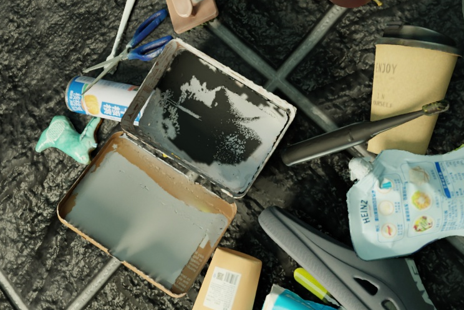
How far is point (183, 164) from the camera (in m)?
0.629
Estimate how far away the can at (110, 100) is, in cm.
79.4
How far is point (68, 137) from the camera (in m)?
0.818
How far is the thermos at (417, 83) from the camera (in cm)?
63.1
